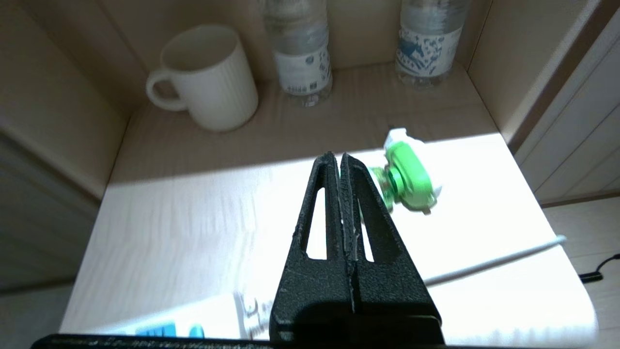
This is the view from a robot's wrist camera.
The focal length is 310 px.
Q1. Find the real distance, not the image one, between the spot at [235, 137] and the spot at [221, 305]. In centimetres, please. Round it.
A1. 21 cm

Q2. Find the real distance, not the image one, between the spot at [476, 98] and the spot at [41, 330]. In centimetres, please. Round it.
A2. 140 cm

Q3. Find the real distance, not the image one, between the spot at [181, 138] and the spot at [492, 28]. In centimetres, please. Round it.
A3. 40 cm

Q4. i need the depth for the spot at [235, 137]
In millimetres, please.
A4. 405 mm

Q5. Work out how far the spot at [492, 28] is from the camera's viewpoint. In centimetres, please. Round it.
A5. 34 cm

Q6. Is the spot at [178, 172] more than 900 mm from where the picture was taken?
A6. no

